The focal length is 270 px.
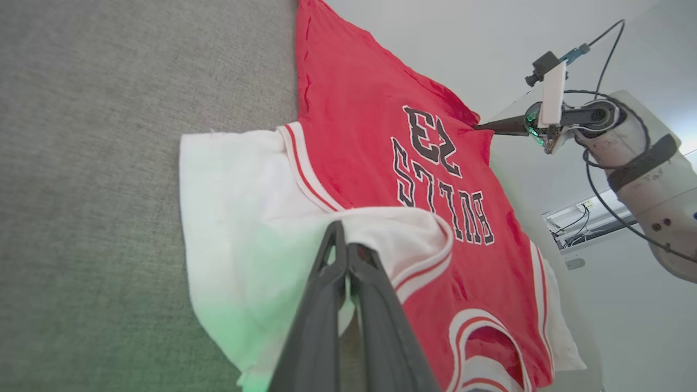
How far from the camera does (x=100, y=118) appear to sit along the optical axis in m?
0.111

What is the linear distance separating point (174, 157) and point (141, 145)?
13 mm

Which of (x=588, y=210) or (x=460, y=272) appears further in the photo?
(x=588, y=210)

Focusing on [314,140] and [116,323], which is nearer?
[116,323]

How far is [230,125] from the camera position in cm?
14.7

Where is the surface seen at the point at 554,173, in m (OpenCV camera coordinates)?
(0.859, -0.059, 1.085)

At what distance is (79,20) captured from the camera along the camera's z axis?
12.2 centimetres

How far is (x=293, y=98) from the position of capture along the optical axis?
7.43 inches

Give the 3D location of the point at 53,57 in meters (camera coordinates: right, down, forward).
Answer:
(-0.126, -0.056, 0.109)

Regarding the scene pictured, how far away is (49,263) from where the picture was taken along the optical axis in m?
0.087

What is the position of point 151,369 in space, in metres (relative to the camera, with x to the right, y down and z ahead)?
(-0.071, 0.066, 0.095)

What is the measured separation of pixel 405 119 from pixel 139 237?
0.234 m

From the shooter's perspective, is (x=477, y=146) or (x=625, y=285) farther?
(x=625, y=285)

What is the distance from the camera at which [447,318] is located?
0.605 ft

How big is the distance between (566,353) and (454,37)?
558mm

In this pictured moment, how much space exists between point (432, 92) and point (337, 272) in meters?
0.355

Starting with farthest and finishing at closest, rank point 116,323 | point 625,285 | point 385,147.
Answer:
point 625,285, point 385,147, point 116,323

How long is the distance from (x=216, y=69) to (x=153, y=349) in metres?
0.145

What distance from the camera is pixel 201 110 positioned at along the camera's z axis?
14.1 cm

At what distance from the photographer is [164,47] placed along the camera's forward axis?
14.4 cm

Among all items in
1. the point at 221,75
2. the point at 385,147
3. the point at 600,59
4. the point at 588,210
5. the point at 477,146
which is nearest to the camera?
the point at 221,75

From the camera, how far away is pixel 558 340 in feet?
0.888

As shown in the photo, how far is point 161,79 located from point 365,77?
168 mm
